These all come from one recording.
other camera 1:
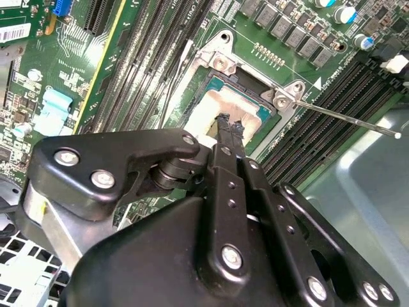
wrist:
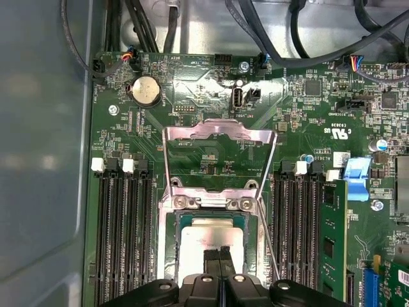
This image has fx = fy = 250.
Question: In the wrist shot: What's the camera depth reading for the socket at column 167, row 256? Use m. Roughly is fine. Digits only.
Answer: 0.18

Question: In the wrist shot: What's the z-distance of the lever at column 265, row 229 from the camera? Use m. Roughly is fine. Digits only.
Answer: 0.18

